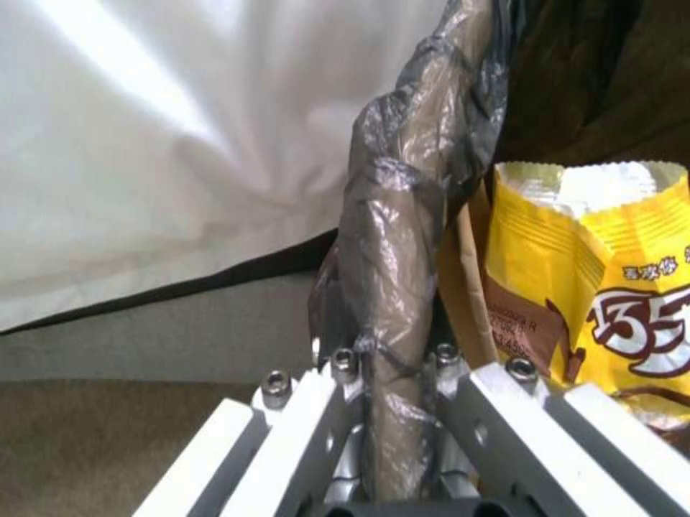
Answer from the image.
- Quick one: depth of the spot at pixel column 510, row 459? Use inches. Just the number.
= 3.0
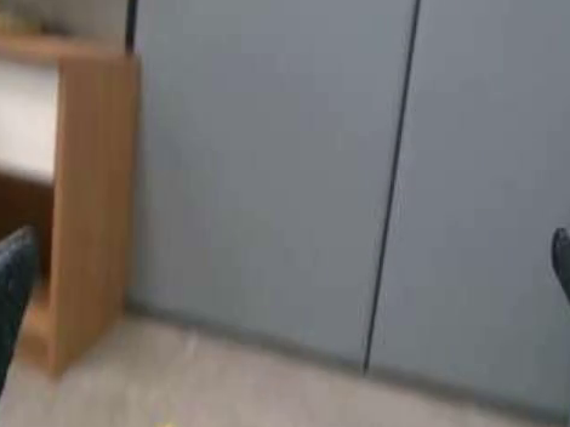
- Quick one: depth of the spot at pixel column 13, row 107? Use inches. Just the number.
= 33.9
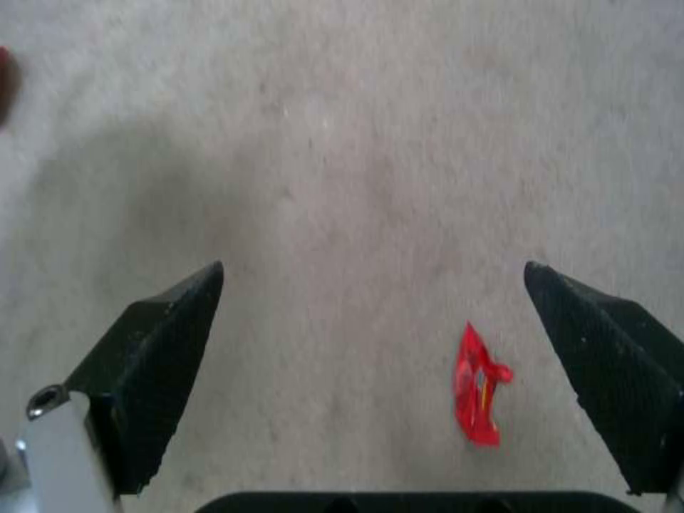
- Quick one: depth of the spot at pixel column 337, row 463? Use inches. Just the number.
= 11.9
